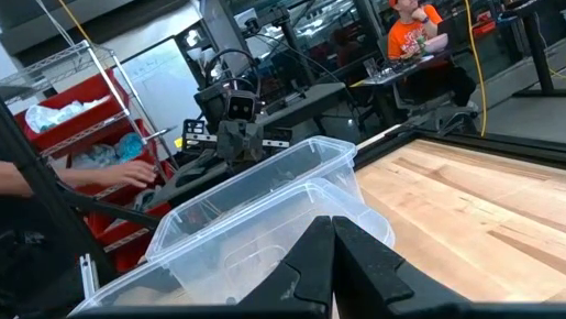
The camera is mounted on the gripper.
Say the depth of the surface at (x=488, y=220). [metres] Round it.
Around 0.40 m
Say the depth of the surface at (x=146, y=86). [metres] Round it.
Around 3.06 m
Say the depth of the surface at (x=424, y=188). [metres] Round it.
Around 0.55 m
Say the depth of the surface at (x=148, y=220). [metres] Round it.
Around 0.76 m
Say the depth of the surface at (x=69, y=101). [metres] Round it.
Around 2.57 m
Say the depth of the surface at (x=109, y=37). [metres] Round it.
Around 3.12 m
